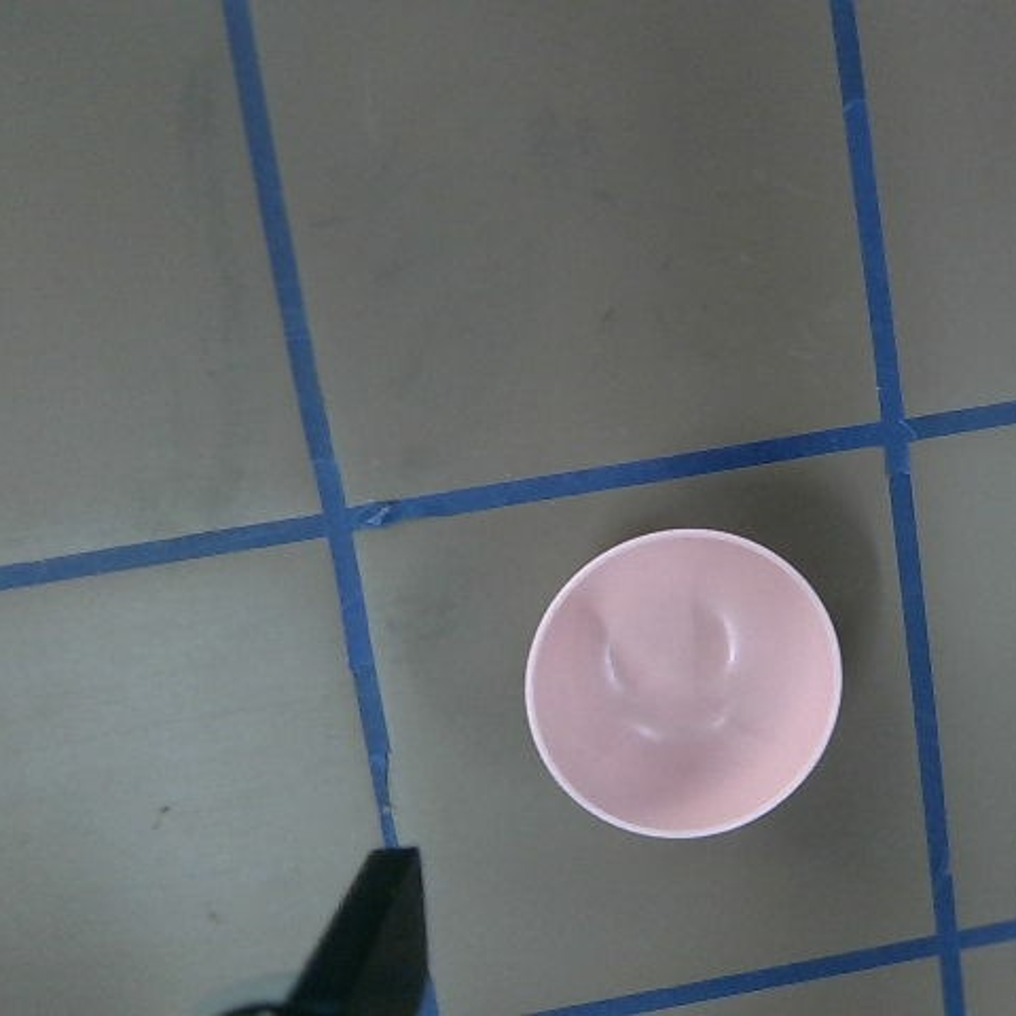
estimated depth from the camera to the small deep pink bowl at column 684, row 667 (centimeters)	39.3
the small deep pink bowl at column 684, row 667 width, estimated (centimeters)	11.6
